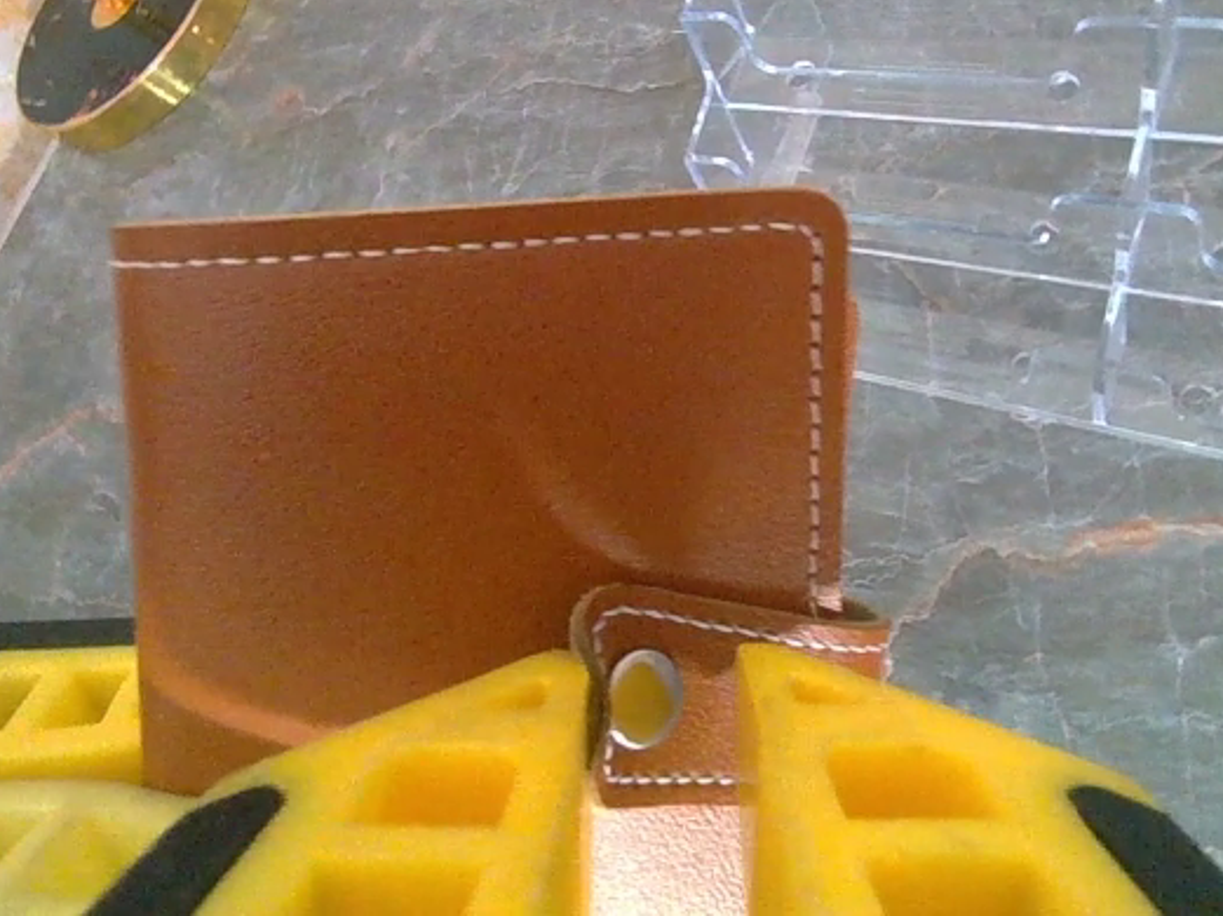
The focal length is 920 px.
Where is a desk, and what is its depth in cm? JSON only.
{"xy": [454, 1], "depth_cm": 37.4}
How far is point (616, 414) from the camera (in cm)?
8.9
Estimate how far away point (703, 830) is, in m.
0.098
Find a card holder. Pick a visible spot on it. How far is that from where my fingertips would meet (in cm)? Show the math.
Where the fingertips would meet: pixel (677, 690), depth ≈ 9.3 cm
Card holder: pixel (477, 423), depth ≈ 8.8 cm
Forward = object depth - fingertip depth = 8.8 - 9.3 = -0.5 cm
Right of the fingertips ≈ -1.9 cm
Down from the fingertips ≈ -2.8 cm
Distance = √(forward² + right² + down²) = √((-0.5)² + (-1.9)² + (-2.8)²) = 3.4 cm
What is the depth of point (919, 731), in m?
0.072
